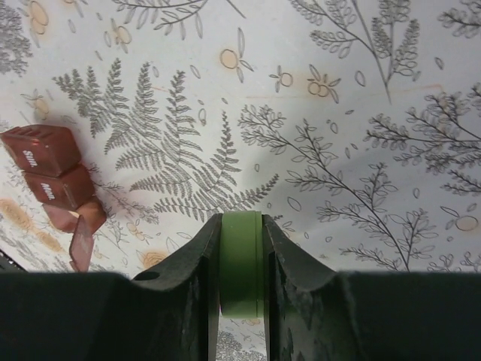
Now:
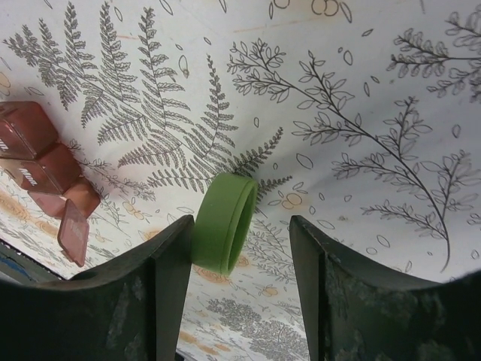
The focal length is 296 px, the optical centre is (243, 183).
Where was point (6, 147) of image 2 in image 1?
[35, 164]
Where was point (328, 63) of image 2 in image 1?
[318, 130]
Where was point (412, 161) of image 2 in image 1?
[382, 213]
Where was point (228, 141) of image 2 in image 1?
[231, 180]
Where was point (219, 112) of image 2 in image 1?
[227, 156]
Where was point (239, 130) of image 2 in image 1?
[242, 172]
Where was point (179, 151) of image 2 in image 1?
[187, 183]
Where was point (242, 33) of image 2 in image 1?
[253, 99]
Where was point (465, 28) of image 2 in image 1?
[420, 119]
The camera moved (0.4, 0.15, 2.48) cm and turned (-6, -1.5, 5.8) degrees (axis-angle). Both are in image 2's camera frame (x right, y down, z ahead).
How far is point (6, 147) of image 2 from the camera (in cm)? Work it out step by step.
In image 1: (35, 164)
Lens distortion: small
Without the rotation = (35, 164) rotated by (6, 1.5, -5.8) degrees = (42, 154)
Parallax in x = 42 - 6 = 36 px
Pixels from centre = 42 - 243 = -201 px
Depth = (focal length * move right - pixels from centre * move ahead) / parallax = (296 * 0.4 - (-201) * 2.48) / 36 = (118.4 - (-498.48)) / 36 = 616.88 / 36 = 17.1 cm
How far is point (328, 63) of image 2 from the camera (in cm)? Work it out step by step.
In image 1: (318, 130)
Lens distortion: small
Without the rotation = (318, 130) rotated by (6, 1.5, -5.8) degrees = (321, 89)
Parallax in y = 89 - 63 = 26 px
Pixels from centre = 89 - 183 = -94 px
Depth = (focal length * move down - pixels from centre * move ahead) / parallax = (296 * 0.15 - (-94) * 2.48) / 26 = (44.4 - (-233.12)) / 26 = 277.52 / 26 = 10.7 cm
